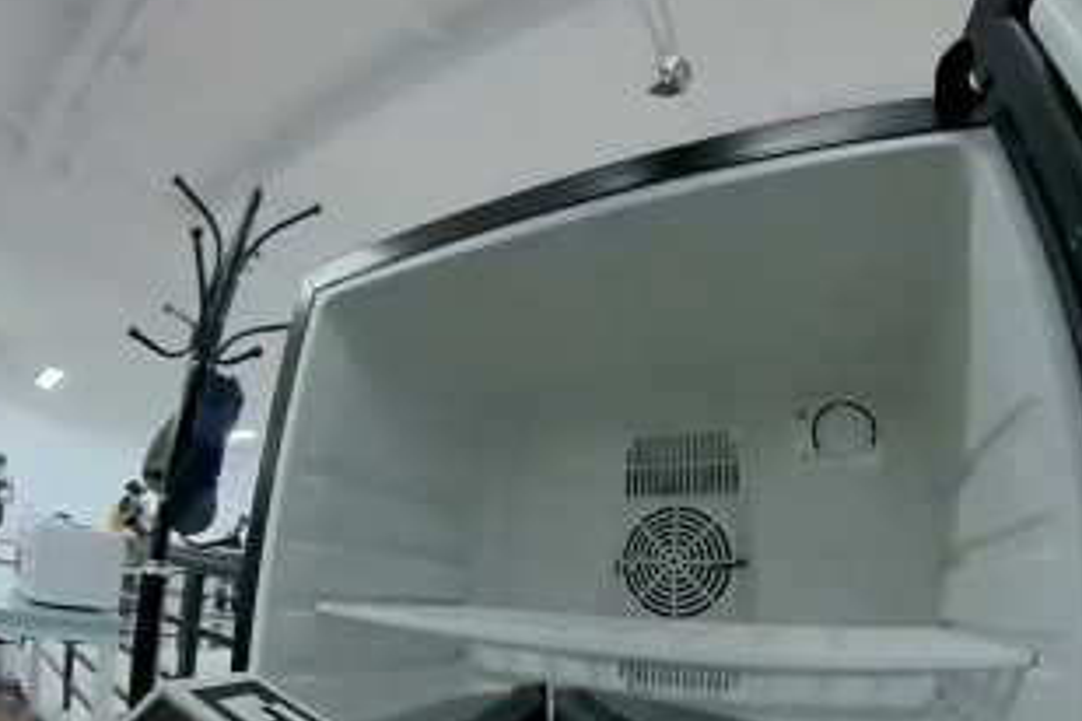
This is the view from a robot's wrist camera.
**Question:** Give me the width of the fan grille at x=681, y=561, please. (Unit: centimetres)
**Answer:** about 8.6 cm

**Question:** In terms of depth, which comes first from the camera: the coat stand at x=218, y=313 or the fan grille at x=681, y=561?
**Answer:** the fan grille

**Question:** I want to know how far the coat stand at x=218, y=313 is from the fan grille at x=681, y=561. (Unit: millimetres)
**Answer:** about 1071 mm

